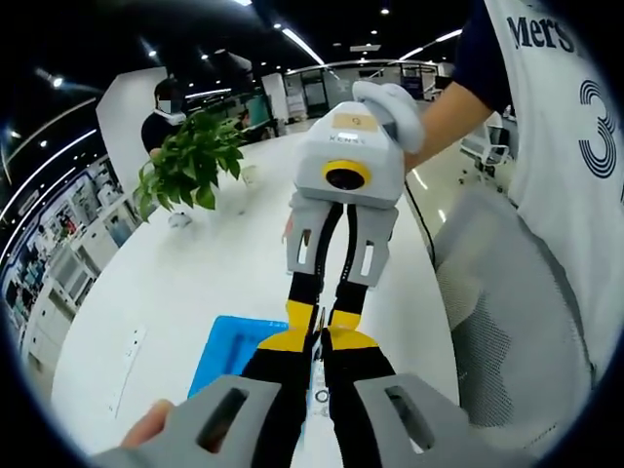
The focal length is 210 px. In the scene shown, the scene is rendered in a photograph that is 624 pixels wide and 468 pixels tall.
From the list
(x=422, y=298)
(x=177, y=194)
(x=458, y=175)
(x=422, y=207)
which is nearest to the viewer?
(x=422, y=298)

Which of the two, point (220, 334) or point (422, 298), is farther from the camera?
point (422, 298)

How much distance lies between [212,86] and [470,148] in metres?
5.66

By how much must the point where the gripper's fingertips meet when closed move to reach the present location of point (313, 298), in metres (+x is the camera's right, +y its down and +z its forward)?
(-0.005, -0.012, 0.031)

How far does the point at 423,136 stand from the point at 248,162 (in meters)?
1.17

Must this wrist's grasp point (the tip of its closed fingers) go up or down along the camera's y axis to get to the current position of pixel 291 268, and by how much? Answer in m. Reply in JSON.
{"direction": "up", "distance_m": 0.033}

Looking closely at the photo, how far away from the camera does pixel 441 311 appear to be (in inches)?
10.20

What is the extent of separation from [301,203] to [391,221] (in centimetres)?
7.1

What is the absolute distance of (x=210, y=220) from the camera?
62.6 cm

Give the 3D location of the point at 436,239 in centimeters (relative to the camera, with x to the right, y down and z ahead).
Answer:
(23.3, 0.7, 35.1)

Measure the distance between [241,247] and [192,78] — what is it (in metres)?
5.52

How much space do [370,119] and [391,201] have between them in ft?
0.19

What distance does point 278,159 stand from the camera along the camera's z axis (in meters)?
1.02

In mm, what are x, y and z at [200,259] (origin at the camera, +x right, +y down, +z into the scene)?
(-297, 63, 469)

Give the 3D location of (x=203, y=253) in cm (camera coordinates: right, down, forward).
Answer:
(-30.0, 4.7, 49.0)

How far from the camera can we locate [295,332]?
0.10m

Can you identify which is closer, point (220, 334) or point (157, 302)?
point (220, 334)

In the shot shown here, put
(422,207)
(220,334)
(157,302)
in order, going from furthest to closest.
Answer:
(422,207) → (157,302) → (220,334)

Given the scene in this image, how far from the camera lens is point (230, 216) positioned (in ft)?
2.01

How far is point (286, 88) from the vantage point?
17.120 feet

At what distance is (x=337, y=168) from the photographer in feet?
0.34

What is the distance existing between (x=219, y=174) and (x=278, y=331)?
1063 mm

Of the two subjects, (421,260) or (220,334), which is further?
(421,260)

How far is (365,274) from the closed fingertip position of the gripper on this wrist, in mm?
55

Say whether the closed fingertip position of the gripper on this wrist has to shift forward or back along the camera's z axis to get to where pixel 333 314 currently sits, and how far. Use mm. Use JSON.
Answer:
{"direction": "forward", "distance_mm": 25}

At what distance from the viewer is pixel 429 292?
0.29 m

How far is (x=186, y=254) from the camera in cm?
49.9
